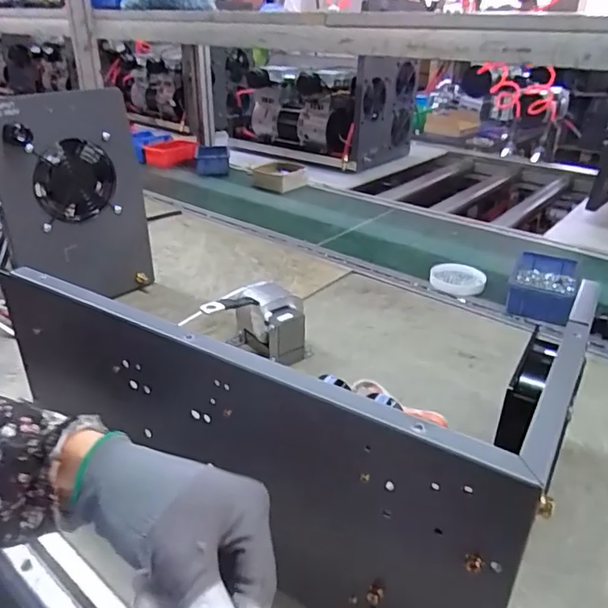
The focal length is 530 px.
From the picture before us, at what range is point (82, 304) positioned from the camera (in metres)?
0.411

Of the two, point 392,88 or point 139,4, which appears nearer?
point 139,4

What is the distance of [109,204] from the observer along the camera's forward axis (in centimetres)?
76.9

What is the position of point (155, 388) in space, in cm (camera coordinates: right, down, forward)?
(-11.3, 6.4, 40.2)

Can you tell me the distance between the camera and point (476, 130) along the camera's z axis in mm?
1958

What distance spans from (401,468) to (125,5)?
1.262 meters

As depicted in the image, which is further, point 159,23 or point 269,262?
point 159,23

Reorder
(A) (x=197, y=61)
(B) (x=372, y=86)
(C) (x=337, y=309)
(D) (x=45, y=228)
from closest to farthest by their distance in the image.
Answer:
1. (D) (x=45, y=228)
2. (C) (x=337, y=309)
3. (B) (x=372, y=86)
4. (A) (x=197, y=61)

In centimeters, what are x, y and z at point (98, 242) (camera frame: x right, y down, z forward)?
(-29.9, -9.0, 76.6)

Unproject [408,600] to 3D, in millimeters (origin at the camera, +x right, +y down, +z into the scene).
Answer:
(66, 187, 341)

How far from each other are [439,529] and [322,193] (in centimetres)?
109.6

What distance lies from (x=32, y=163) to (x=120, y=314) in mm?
403

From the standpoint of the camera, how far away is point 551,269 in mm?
870

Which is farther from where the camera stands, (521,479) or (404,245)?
(404,245)

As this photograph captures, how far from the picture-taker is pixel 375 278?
0.920 meters

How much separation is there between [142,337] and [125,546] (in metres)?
0.152

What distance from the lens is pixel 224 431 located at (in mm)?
375

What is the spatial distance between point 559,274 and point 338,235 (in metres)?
0.415

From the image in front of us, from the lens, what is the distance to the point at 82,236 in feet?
2.464

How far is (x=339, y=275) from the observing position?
3.023 feet

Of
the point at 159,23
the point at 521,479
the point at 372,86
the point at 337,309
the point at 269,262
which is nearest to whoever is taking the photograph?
the point at 521,479

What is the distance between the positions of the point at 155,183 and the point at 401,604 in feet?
4.107

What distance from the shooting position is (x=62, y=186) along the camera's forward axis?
71.4cm
